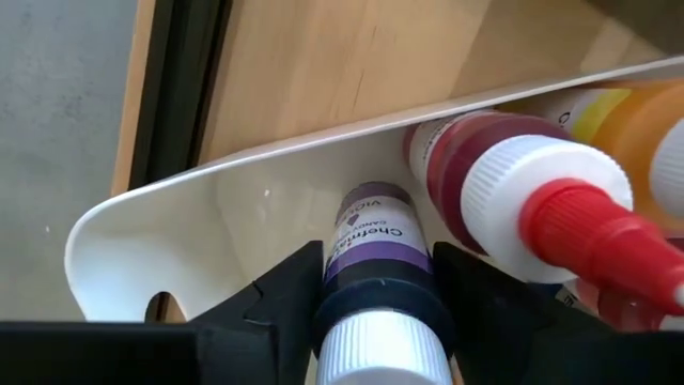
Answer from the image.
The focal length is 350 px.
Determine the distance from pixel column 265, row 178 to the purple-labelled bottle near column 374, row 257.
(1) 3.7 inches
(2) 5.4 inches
1
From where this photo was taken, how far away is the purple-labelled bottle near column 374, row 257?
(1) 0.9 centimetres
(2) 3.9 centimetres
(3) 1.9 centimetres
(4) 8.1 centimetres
4
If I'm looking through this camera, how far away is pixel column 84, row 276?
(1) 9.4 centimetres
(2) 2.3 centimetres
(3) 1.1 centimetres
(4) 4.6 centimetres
1
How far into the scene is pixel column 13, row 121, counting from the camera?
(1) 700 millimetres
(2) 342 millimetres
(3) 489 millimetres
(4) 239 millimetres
1
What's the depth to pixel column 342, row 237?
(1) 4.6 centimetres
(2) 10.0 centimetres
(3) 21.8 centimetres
2
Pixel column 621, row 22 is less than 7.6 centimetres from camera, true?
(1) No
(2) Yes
1
